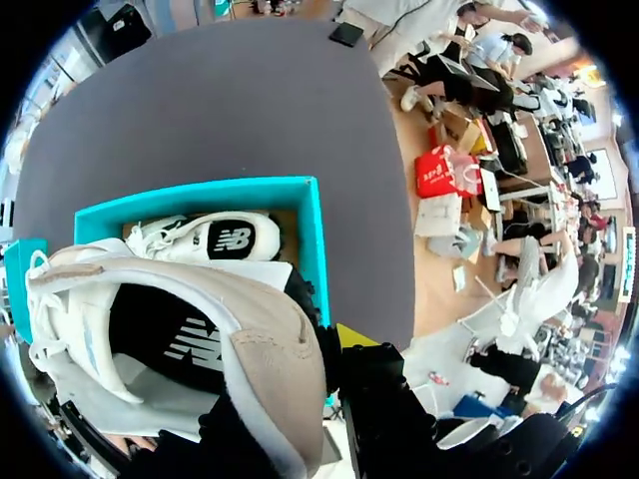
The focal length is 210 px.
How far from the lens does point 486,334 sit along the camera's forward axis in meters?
1.512

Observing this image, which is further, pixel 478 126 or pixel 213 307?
pixel 478 126

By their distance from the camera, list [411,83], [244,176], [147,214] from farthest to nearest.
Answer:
1. [411,83]
2. [244,176]
3. [147,214]

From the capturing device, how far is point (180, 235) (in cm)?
22.7

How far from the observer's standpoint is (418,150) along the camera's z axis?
1296 millimetres

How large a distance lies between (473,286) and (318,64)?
189.6cm

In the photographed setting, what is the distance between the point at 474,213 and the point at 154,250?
5.376ft

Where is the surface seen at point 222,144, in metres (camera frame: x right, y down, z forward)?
(-0.178, -0.186, 0.332)

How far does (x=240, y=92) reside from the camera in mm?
337

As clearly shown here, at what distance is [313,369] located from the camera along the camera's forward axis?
0.228 feet

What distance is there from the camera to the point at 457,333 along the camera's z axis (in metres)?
1.391

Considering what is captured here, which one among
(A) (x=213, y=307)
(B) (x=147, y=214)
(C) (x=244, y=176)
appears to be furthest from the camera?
(C) (x=244, y=176)

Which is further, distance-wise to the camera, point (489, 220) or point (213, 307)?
point (489, 220)

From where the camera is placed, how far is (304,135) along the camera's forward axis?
1.200 ft

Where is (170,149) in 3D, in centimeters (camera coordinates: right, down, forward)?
(-28.9, -18.6, 30.7)

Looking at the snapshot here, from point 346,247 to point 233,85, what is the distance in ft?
1.395

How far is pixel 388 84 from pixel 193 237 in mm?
1807

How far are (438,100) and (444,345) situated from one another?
1.996 metres

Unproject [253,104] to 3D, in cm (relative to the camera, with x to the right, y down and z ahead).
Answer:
(-13.1, -28.3, 34.4)

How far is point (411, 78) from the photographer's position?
3.972ft

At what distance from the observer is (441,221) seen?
1079 mm

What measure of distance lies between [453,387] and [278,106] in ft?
8.086

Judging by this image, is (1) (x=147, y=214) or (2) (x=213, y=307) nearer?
(2) (x=213, y=307)
